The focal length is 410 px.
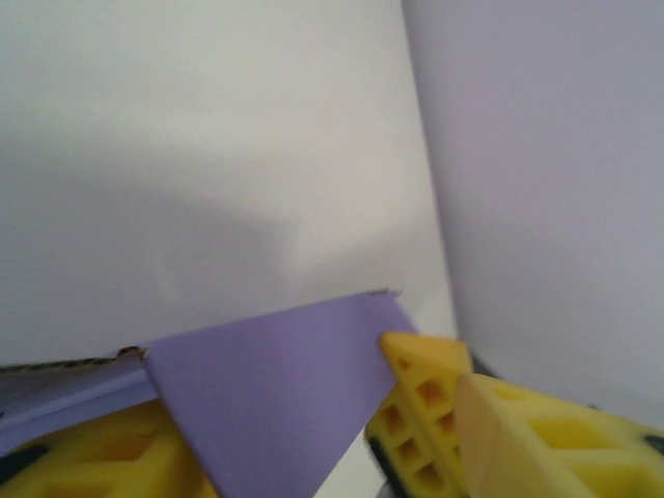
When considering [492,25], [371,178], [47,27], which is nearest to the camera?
[47,27]

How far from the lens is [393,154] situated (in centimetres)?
55.8

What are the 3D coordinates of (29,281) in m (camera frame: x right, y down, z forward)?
(-0.124, 0.014, 0.167)

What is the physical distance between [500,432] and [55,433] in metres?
0.075

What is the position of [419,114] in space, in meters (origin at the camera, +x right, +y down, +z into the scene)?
(0.152, -0.224, 0.678)

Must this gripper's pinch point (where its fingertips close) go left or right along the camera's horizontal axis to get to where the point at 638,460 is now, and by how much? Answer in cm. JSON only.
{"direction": "right", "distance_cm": 4.2}

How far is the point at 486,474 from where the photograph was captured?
75 mm

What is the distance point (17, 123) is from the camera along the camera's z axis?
0.169 meters

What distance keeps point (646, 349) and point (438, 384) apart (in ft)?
2.021

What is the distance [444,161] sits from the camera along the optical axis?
2.168 feet

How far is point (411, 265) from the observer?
1.894 feet

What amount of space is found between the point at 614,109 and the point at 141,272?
0.592 metres

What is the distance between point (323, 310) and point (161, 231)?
0.134m

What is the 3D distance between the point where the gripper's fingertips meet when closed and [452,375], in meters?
0.048

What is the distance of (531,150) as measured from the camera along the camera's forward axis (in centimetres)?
58.9

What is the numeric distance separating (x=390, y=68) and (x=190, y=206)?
17.64 inches

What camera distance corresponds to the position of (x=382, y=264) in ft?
1.606

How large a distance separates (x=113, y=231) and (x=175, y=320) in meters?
0.059

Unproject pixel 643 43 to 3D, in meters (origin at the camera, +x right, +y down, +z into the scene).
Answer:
(0.381, -0.249, 0.488)

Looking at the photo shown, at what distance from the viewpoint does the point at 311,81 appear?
38.5 cm

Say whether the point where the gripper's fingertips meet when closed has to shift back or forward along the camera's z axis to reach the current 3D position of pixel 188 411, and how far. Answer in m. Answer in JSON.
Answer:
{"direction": "back", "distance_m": 0.025}

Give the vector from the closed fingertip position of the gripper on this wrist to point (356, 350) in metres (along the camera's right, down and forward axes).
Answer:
(0.007, -0.002, 0.039)

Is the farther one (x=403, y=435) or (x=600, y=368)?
(x=600, y=368)

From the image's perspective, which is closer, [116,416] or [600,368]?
[116,416]

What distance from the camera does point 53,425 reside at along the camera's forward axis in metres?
0.065

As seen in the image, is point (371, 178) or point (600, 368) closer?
point (371, 178)

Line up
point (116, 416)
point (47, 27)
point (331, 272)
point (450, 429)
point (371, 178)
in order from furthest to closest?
point (371, 178), point (331, 272), point (47, 27), point (450, 429), point (116, 416)
